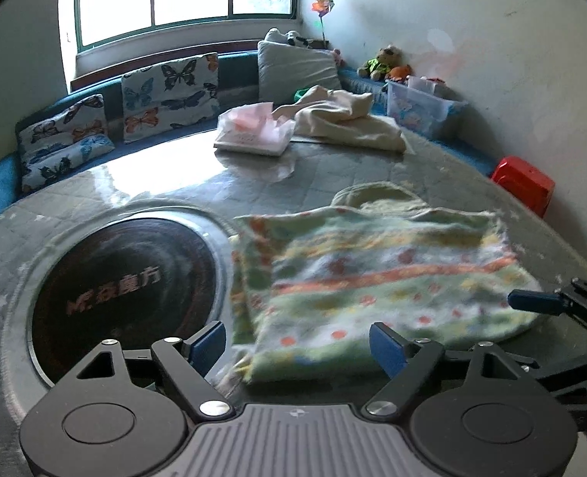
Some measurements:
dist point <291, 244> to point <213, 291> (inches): 3
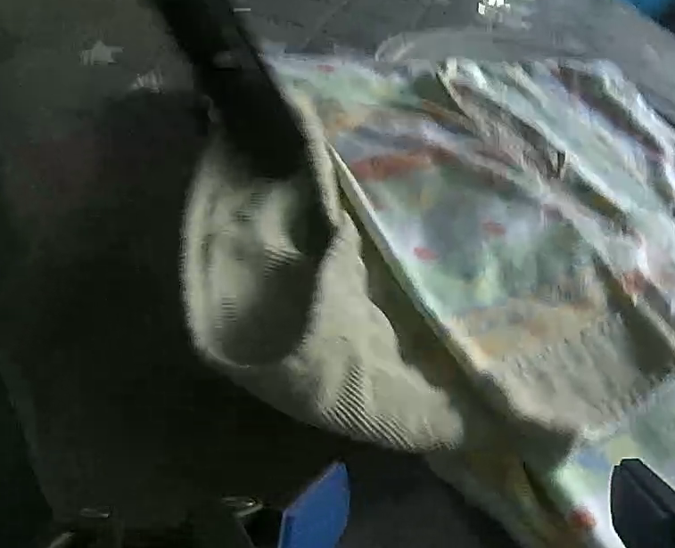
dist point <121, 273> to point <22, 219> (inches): 2
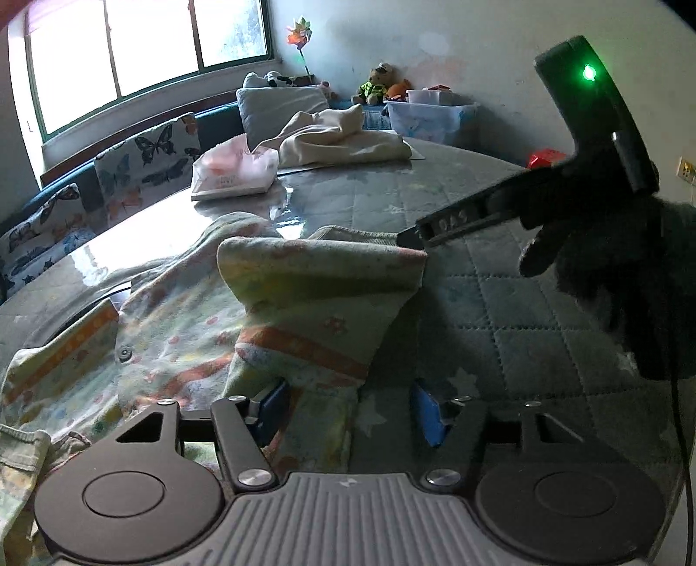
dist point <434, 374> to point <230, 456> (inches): 5
